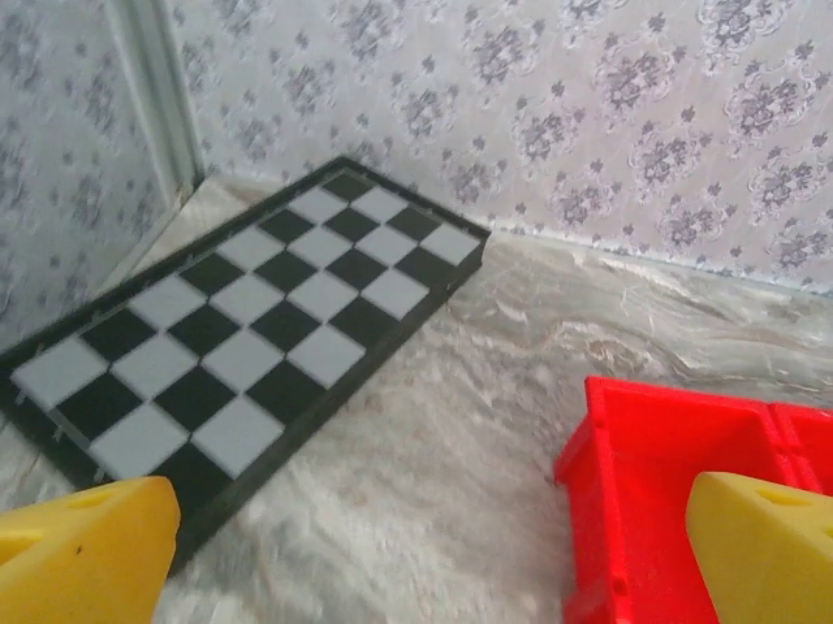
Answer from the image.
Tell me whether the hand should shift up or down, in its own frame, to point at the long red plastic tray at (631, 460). It's down in the gripper's frame.
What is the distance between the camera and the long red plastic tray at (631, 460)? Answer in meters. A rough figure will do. 0.37 metres from the camera.
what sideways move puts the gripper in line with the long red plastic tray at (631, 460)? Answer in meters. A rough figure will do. 0.15 metres to the right, roughly.
